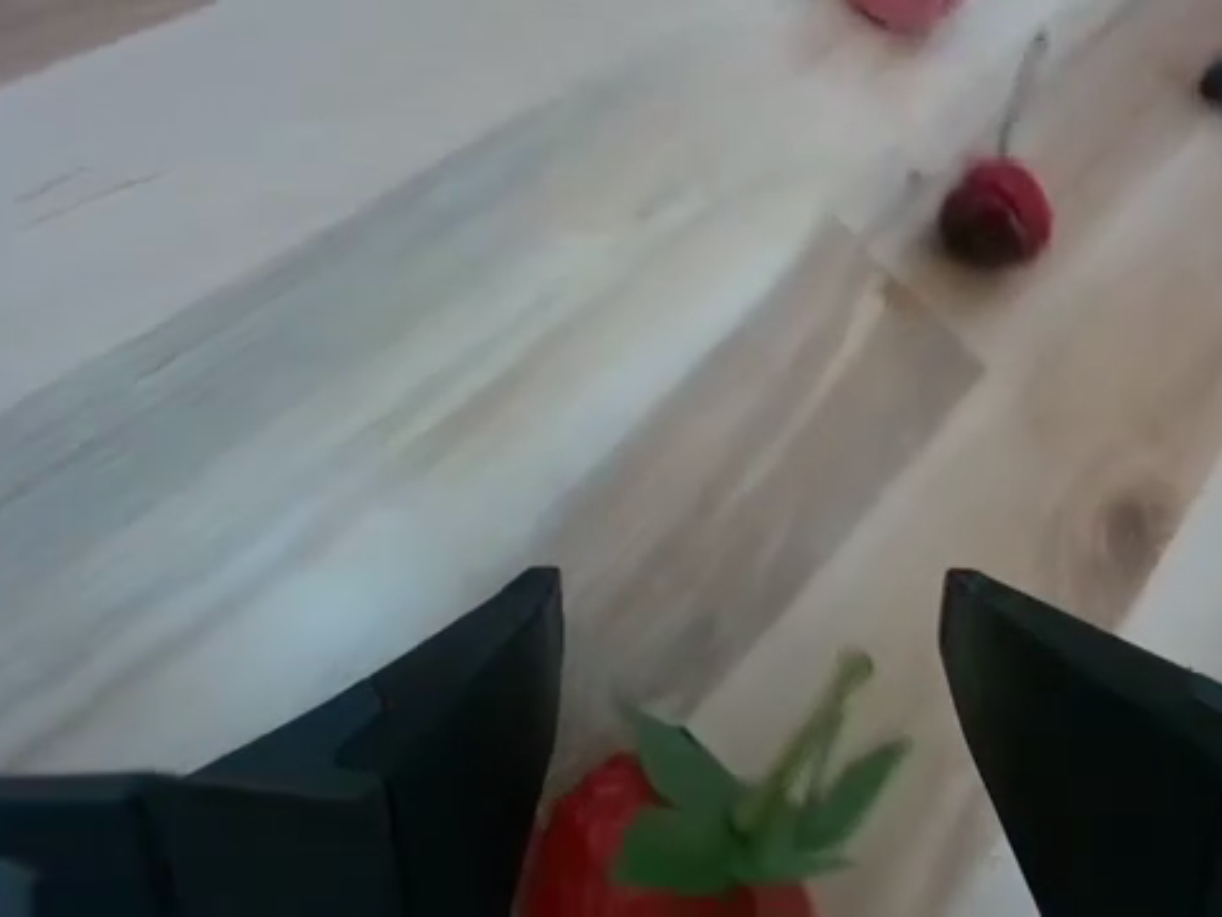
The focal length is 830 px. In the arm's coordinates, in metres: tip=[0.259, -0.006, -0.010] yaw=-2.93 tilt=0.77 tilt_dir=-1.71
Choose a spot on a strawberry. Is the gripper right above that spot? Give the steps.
Strawberry: pixel (668, 836)
Where the gripper would land: (749, 610)
Gap right in the image ~ -0.011 m
Gap up in the image ~ -0.027 m
Image right, in the arm's axes = (cos(yaw), sin(yaw)) = (cos(-2.93), sin(-2.93)) = (-0.978, -0.210)
Image up, in the arm's axes = (-sin(yaw), cos(yaw)) = (0.210, -0.978)
Move = gap right * image right + gap up * image up = -0.011 * (-0.978, -0.210) + (-0.027) * (0.210, -0.978) = (0.005, 0.029) m
Target = tip + move = (0.259, -0.006) + (0.005, 0.029) = (0.264, 0.023) m
Length of the move = sqrt(0.005**2 + 0.029**2) = 0.029 m
Lined up (within 0.02 m)? 0.029 >= 0.02, so no
